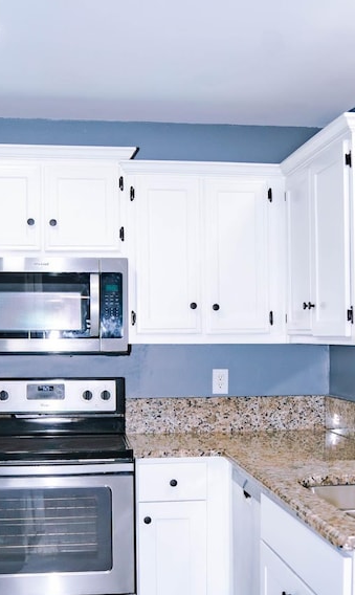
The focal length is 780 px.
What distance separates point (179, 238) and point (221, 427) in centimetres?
95

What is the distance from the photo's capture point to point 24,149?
3506mm

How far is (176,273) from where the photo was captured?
3589mm

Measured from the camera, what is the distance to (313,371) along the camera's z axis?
3.92 m

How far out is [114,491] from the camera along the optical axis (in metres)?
3.11

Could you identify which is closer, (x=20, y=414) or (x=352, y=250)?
(x=352, y=250)

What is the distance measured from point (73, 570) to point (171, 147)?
79.5 inches

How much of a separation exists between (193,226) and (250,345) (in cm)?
68

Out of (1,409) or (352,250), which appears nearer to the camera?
(352,250)

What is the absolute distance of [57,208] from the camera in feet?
11.6

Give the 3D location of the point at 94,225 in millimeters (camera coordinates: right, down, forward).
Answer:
(-367, -313, 3541)

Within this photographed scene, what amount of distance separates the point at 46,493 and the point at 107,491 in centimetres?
24

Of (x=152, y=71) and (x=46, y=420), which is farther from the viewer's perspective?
(x=46, y=420)

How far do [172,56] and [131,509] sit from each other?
5.72 ft

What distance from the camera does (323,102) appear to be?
11.6 feet

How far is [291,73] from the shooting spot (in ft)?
10.2

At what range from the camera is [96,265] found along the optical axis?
349cm

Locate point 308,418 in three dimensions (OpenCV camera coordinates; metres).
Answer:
(0.66, 0.61, 3.88)

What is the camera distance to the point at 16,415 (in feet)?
11.9

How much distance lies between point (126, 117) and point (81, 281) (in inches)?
32.7

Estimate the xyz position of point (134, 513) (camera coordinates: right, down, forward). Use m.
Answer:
(-0.18, 0.89, 3.15)
